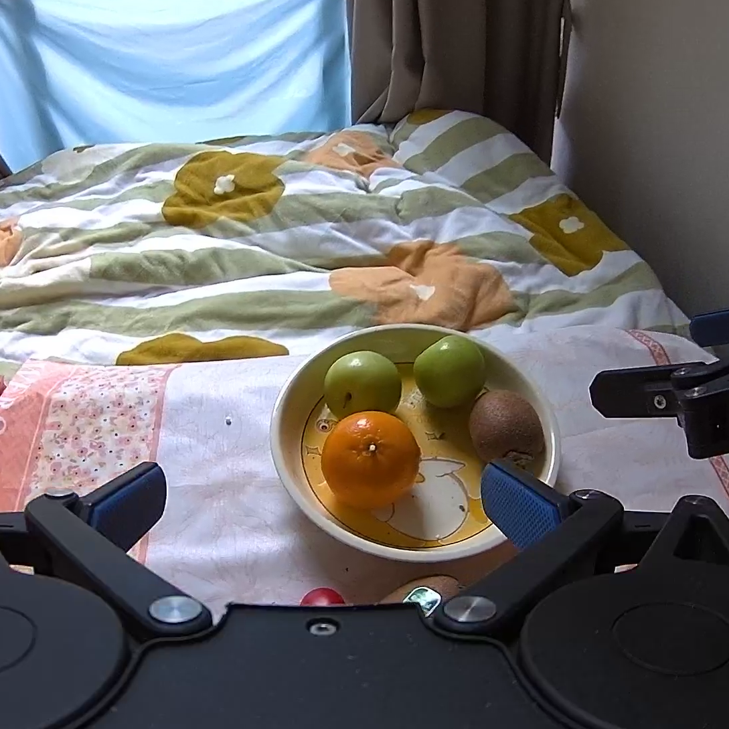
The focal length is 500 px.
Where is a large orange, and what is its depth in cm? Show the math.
Pixel: (369, 460)
Opposite edges: (329, 485), (411, 433)
Size in the image = √((411 − 329)² + (485 − 433)²) = 97 px
Real size ≈ 6.0 cm
Depth = focal length × real size / size in the image = 500 × 6.0 / 97 = 30.9 cm
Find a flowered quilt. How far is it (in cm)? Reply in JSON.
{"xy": [224, 249], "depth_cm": 84.5}
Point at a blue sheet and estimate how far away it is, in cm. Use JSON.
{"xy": [224, 40], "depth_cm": 123.6}
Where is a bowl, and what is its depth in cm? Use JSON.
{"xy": [440, 521], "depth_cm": 30.9}
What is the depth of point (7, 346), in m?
0.739
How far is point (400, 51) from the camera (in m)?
1.039
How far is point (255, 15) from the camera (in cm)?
119.6
